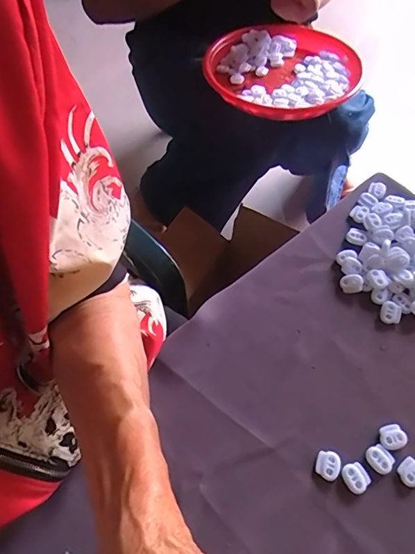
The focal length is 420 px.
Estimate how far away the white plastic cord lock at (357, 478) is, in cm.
35.2
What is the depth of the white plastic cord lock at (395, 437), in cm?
36.9
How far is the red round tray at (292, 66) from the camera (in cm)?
70.0
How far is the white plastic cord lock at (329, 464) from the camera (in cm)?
35.8
